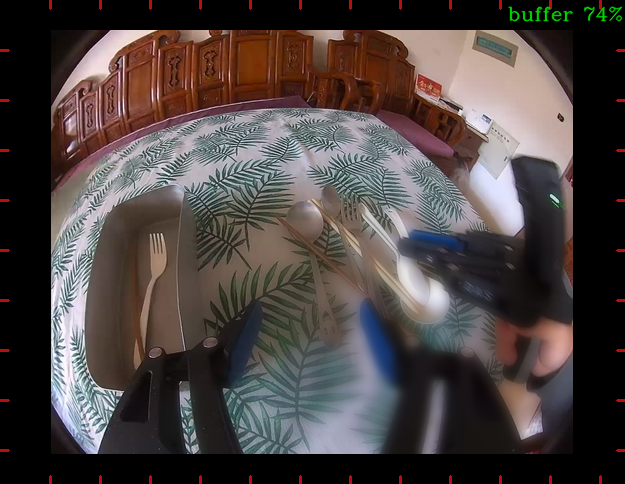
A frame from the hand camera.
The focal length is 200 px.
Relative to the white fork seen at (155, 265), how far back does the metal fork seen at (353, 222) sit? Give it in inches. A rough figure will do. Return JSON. {"estimate_in": 3}
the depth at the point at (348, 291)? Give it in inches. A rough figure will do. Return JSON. {"estimate_in": 8}
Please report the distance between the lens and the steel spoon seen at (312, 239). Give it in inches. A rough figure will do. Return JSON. {"estimate_in": 9}
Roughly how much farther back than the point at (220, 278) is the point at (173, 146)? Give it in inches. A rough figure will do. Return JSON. {"estimate_in": 6}
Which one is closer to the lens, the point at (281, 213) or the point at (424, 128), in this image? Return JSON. {"estimate": "point at (281, 213)"}
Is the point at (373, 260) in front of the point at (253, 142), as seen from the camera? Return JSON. {"estimate": true}
